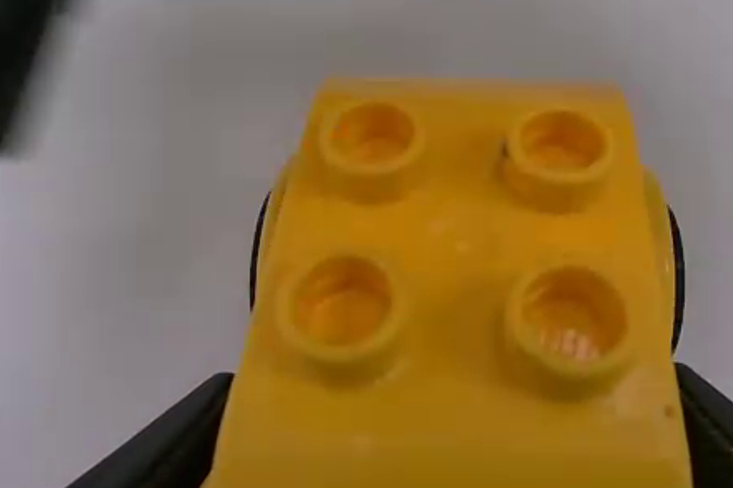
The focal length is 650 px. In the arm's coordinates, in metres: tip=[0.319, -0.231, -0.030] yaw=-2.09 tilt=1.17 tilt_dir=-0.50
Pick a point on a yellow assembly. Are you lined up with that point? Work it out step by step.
Yellow assembly: pixel (440, 348)
Going straight down, the gripper lands at: (447, 407)
Error right in the image ≈ 0.001 m
Error up in the image ≈ -0.008 m (measured in the arm's xy plane; from this camera angle, the point appears above the landing spot)
Image right, in the arm's axes = (cos(yaw), sin(yaw)) = (cos(-2.09), sin(-2.09)) = (-0.496, -0.868)
Image up, in the arm's axes = (-sin(yaw), cos(yaw)) = (0.868, -0.496)
Move = error right * image right + error up * image up = 0.001 * (-0.496, -0.868) + (-0.008) * (0.868, -0.496) = (-0.007, 0.003) m
Target = tip + move = (0.319, -0.231) + (-0.007, 0.003) = (0.312, -0.228) m
Length of the move = sqrt((-0.007)^2 + 0.003^2) = 0.008 m
Lined up (within 0.02 m)? 0.008 < 0.02, so yes
